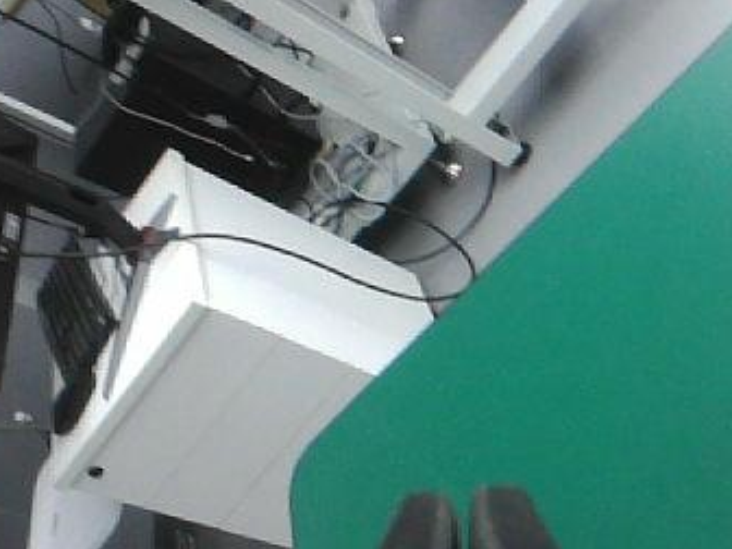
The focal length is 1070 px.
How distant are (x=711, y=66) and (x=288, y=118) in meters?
2.614

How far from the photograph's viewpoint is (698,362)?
47.7 cm

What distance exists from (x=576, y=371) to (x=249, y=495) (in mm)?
1867

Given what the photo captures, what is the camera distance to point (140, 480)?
7.338ft

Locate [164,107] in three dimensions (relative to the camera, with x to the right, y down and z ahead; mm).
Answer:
(-549, -457, 3017)

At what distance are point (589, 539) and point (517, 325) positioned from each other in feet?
0.469

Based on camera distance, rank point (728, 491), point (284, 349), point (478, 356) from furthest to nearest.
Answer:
point (284, 349) → point (478, 356) → point (728, 491)

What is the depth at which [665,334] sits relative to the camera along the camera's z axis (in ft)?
1.641

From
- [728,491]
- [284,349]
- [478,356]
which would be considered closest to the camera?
[728,491]

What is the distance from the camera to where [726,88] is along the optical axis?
1.775 ft

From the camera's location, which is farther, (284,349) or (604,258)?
(284,349)

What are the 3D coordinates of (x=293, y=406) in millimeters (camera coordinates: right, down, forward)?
(-145, 265, 2171)

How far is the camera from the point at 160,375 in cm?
207.1

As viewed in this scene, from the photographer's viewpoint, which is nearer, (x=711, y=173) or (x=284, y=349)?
(x=711, y=173)

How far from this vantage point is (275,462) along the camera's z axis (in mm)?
2268

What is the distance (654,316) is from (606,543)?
112 millimetres

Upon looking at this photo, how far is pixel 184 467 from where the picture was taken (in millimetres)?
2235

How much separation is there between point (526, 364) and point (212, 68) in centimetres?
260.3

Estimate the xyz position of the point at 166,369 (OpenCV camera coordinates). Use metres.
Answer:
(-0.373, 0.179, 2.061)

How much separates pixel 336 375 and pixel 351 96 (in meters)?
0.798

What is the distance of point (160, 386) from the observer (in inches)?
82.07

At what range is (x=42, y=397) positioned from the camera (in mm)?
3312
